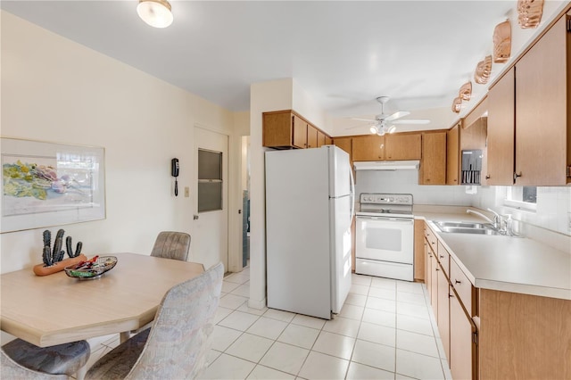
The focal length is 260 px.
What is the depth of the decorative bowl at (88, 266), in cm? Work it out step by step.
Opposite edges: (68, 276), (116, 257)
True size ≈ 32.9 cm
Size in pixels = √((116 - 68)² + (276 - 257)²) = 52 px
Depth = focal length · true size / size in pixels = 260 · 32.9 / 52 = 164.5 cm
